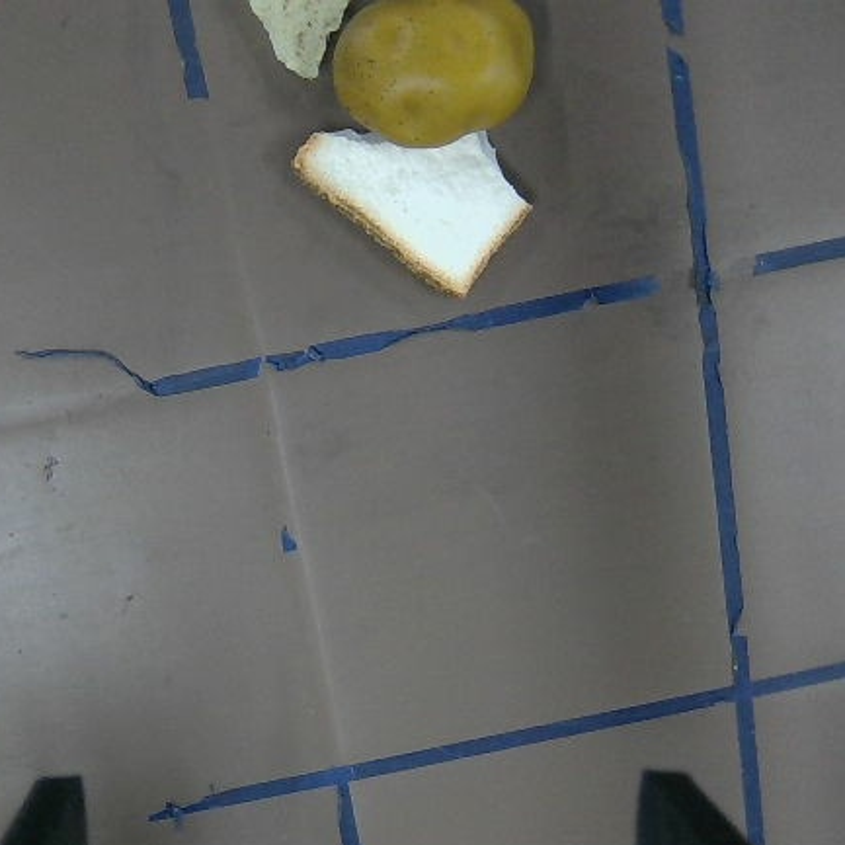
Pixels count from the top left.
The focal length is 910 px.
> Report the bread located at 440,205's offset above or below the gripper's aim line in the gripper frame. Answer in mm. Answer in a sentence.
The up/down move of the end effector in its own frame that lines it up with the bread located at 440,205 is 154 mm up.
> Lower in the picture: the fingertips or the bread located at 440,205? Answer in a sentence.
In the picture, the fingertips appear lower than the bread located at 440,205.
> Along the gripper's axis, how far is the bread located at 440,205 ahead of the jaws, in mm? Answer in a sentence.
The along-axis distance from the fingertips to the bread located at 440,205 works out to 306 mm.
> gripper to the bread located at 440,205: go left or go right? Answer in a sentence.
Horizontally, the bread located at 440,205 is offset from the gripper to the right.
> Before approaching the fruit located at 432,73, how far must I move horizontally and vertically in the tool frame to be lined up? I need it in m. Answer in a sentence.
The sideways and vertical offset from the gripper's axis to the fruit located at 432,73 is 0.049 m right and 0.203 m up.
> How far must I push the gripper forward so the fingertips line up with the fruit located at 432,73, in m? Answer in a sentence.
For the fingertips to be even with the fruit located at 432,73, the arm must advance 0.260 m.
